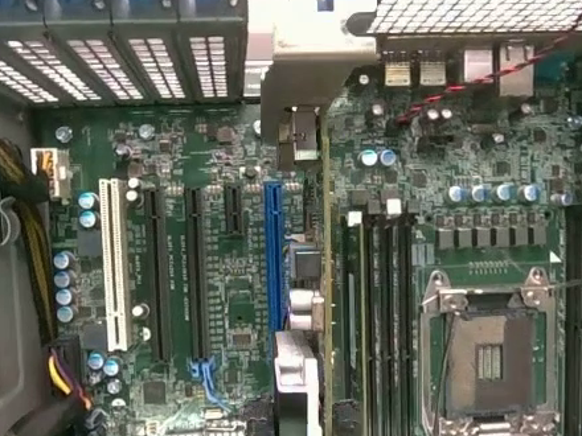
Seen from the camera, point (466, 245) lies at a depth of 275 mm.
In camera coordinates, point (159, 75) has a depth of 220 mm.
As far as I can tell, point (130, 332) is 257 mm from the camera.
In camera coordinates, point (46, 259) has a depth of 251 mm.
Of point (267, 210) and point (248, 15), the shallower in depth is point (248, 15).
